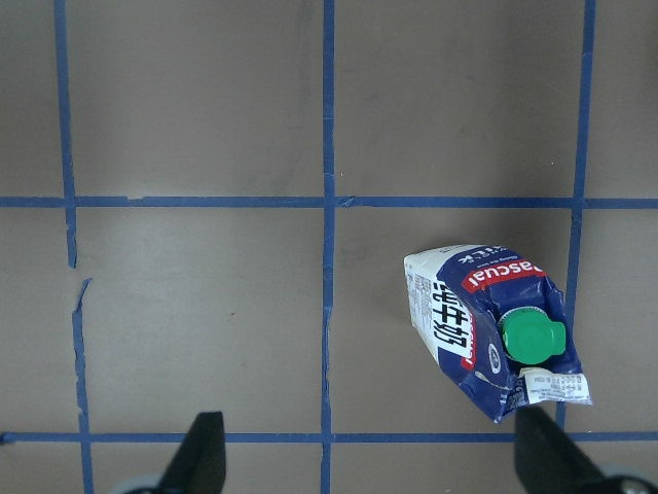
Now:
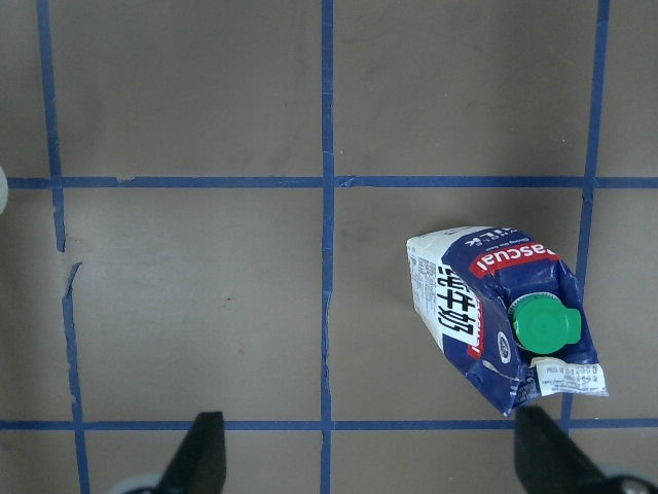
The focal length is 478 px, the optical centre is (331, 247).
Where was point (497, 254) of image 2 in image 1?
[487, 271]
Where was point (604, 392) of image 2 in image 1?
[588, 400]
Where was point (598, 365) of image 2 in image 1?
[582, 375]
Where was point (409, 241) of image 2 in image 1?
[406, 258]
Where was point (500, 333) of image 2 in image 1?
[490, 345]
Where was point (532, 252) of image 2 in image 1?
[520, 269]
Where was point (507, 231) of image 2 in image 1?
[497, 249]
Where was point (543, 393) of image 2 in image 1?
[531, 401]
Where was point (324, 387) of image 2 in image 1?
[324, 400]
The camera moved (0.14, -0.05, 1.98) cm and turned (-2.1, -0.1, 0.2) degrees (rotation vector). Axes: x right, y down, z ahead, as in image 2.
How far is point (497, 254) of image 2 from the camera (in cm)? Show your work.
Same point in image 1: (487, 271)
Lens distortion: small
Without the rotation = (487, 271) rotated by (2.1, 0.1, -0.2) degrees = (488, 253)
Disparity in x = 488 - 497 = -9 px, too small to triangulate
Estimated depth ~ 28.2 cm
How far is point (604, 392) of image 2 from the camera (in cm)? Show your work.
Same point in image 1: (588, 400)
Lens distortion: small
Without the rotation = (588, 400) rotated by (2.1, 0.1, -0.2) degrees = (587, 380)
Disparity in x = 587 - 604 = -17 px
Pixels from centre = 587 - 331 = 256 px
Depth = (focal length * move right - pixels from centre * move ahead) / disparity = (478 * 0.14 - 256 * 1.98) / (-17) = (66.92 - 506.88) / (-17) = -439.96 / (-17) = 25.9 cm
